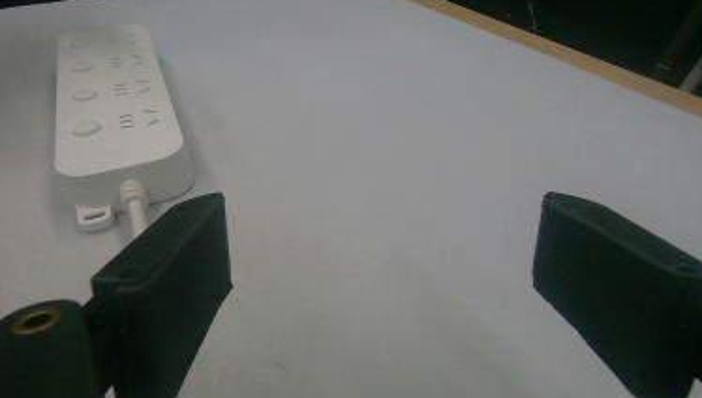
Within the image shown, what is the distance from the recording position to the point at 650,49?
1.916 meters

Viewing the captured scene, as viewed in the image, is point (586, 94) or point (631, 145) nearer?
point (631, 145)

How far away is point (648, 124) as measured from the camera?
35.2 centimetres

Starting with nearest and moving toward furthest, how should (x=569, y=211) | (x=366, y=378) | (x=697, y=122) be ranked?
(x=569, y=211) → (x=366, y=378) → (x=697, y=122)

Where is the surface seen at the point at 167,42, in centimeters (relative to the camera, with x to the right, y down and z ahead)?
(-18.0, -15.4, 38.8)

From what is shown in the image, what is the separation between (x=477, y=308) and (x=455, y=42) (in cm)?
33.8

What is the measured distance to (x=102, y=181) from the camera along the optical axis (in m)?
0.208

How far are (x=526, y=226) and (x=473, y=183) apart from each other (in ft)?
0.144

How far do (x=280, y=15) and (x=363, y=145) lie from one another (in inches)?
10.10

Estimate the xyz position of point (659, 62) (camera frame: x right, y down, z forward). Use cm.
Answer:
(139.2, -61.5, 186.4)

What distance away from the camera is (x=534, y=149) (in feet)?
1.017

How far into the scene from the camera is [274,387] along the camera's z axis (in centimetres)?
16.7

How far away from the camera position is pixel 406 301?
0.203 m

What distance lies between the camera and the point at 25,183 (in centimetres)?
23.7

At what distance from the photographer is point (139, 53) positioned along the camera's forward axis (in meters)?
0.305

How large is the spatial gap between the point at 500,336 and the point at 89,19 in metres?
0.478

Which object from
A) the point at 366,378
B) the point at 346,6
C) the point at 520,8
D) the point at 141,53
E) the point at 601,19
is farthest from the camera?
the point at 520,8

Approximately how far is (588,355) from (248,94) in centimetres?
28.6

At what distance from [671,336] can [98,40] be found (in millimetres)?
386

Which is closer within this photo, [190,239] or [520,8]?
[190,239]

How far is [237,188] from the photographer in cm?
25.0

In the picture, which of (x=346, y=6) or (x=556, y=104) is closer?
(x=556, y=104)

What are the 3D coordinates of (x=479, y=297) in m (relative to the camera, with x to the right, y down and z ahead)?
(0.065, 0.050, 0.209)
